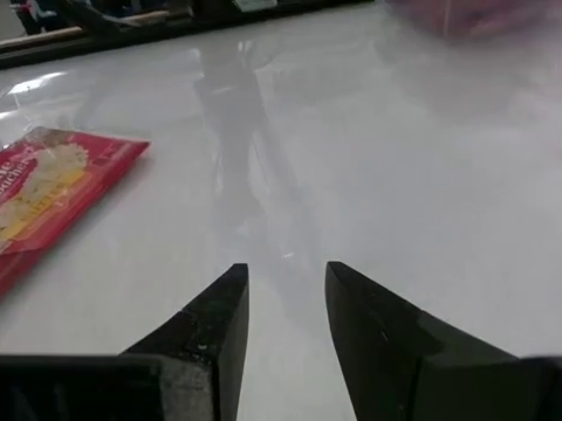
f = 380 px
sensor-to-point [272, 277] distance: 18 cm
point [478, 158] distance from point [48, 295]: 25 cm
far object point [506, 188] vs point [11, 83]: point [11, 83]
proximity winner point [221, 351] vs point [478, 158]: point [221, 351]
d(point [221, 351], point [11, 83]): 49 cm
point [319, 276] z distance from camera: 18 cm
